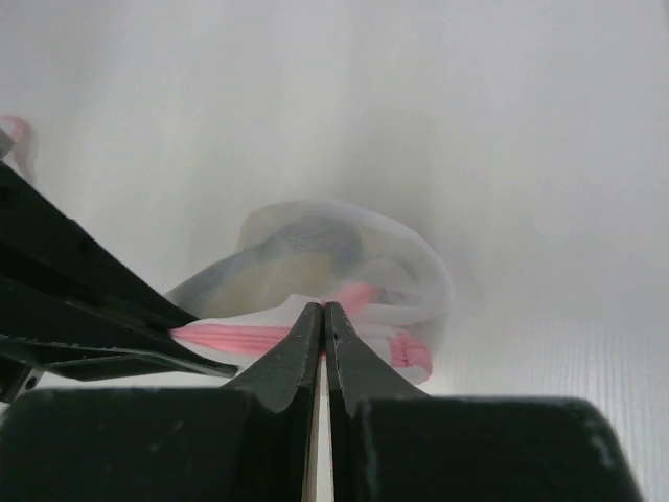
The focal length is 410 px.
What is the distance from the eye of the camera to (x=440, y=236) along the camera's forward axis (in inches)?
12.53

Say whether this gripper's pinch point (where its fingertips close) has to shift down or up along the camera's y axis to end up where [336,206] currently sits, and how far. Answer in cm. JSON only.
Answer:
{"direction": "up", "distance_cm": 6.1}

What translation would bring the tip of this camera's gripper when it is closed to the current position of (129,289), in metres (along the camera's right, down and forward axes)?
(-0.080, -0.006, 0.017)

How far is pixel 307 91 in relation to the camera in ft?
1.291

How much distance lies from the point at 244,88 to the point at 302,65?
0.219 ft

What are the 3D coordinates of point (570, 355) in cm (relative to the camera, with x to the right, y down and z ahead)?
(15.7, 6.7, 27.0)

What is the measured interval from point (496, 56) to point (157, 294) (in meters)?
0.321

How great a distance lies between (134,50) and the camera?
0.497 m

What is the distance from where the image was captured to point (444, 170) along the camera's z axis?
0.329 m

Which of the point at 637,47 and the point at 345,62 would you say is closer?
the point at 637,47

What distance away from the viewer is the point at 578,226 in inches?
11.29

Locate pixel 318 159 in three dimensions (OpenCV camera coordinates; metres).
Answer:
(-0.015, -0.086, 0.372)

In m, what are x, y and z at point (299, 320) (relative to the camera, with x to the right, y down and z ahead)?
(-0.011, 0.020, 0.125)

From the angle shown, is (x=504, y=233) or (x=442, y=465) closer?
(x=442, y=465)

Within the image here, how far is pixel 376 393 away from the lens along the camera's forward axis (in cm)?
7.5

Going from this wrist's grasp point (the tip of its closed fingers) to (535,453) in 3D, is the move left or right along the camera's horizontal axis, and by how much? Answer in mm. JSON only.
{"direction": "right", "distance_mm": 19}

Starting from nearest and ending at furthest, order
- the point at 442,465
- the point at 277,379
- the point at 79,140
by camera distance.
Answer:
1. the point at 442,465
2. the point at 277,379
3. the point at 79,140

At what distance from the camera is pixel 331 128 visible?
0.374m

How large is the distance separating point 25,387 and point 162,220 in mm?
257

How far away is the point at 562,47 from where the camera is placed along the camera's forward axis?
319 mm

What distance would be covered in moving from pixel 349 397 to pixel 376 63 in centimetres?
36.6

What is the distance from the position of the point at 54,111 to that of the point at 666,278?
2.177 ft

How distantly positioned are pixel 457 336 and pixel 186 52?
422 millimetres

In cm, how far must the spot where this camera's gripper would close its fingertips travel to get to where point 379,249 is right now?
17.1

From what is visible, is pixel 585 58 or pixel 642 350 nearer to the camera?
pixel 642 350

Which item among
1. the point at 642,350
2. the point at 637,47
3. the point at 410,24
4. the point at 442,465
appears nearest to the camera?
the point at 442,465

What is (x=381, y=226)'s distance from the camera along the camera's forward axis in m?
0.330
